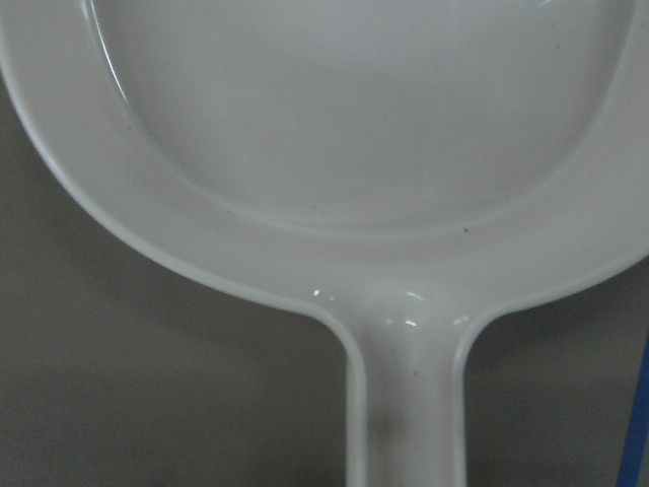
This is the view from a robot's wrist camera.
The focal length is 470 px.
Prompt: Can you tell if the point at <129, 418> is closer to the camera than the point at <404, 453>? (Y/N)
Response: N

Prompt: What's the distance between the point at <310, 101> and the point at <191, 17>? Measure in centimetres. Use a full sentence.
Response: The point at <310, 101> and the point at <191, 17> are 5.2 cm apart.

Prompt: The point at <404, 453> to the point at <82, 336>, how far? Measure in centimetres. Use a full sentence.
Response: The distance from the point at <404, 453> to the point at <82, 336> is 13.3 cm.

Prompt: Tell me how far into the scene the point at <395, 351> sits, measured from the camera. Measure in centimetres. Use a full sentence.
Response: The range from the camera to the point at <395, 351> is 13.5 cm.

